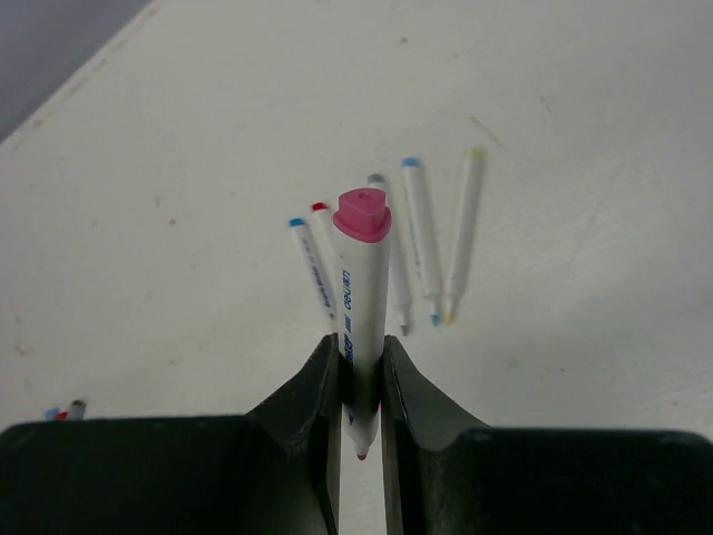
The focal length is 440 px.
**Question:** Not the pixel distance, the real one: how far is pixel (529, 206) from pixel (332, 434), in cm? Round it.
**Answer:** 23 cm or so.

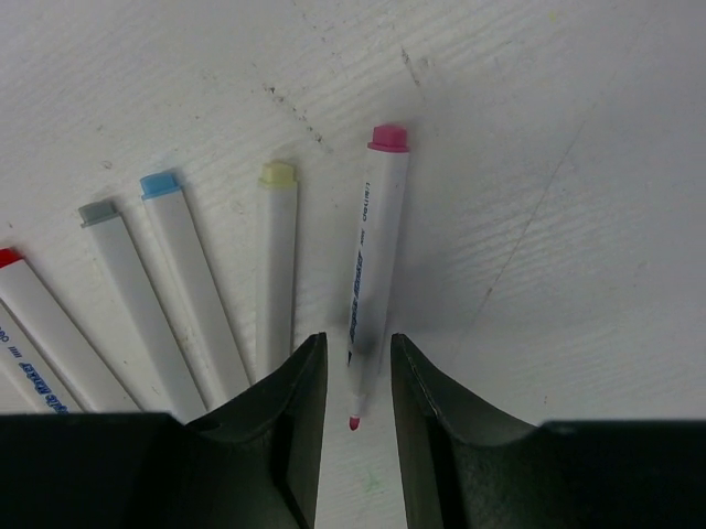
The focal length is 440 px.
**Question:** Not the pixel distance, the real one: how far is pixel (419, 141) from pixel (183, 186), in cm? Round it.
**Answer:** 8 cm or so.

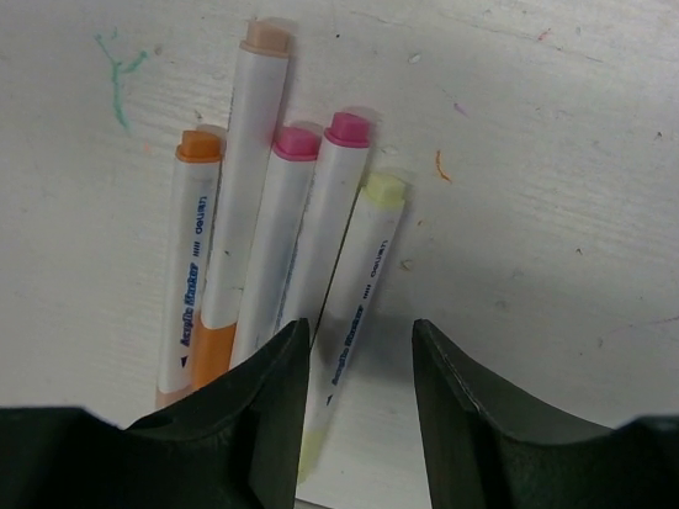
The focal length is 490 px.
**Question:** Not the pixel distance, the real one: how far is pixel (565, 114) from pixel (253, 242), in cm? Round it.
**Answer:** 10 cm or so.

